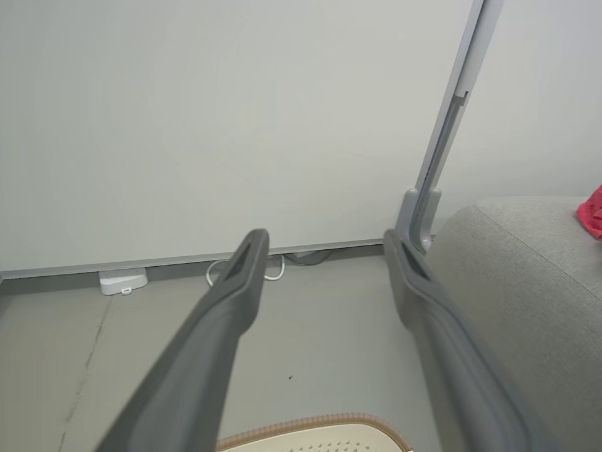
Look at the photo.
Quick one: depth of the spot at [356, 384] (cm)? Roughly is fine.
Maybe 58 centimeters.
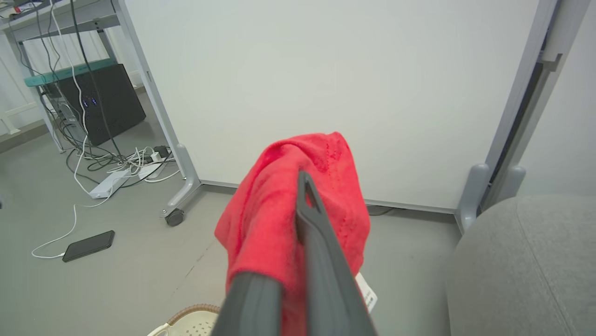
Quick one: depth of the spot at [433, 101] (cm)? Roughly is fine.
Maybe 52 centimeters.
